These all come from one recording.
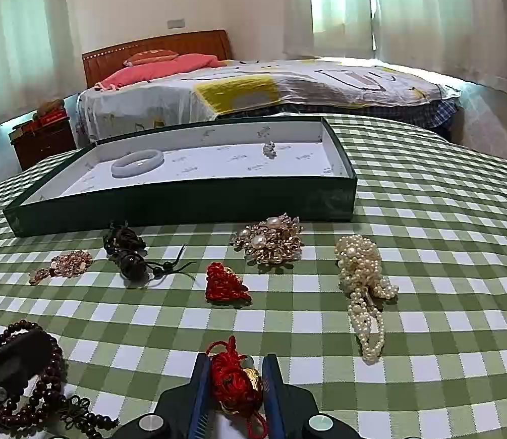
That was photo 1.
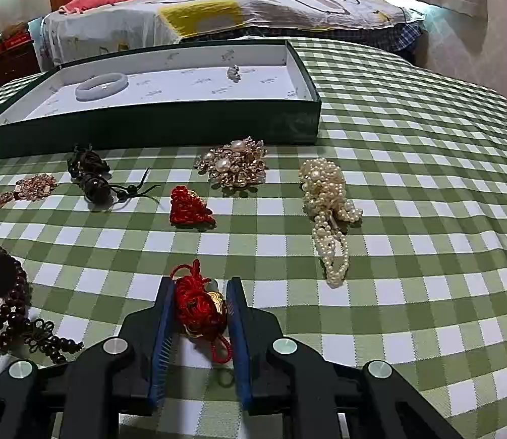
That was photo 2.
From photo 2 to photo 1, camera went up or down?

up

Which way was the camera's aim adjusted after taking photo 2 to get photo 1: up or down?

up

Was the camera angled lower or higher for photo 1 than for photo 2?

higher

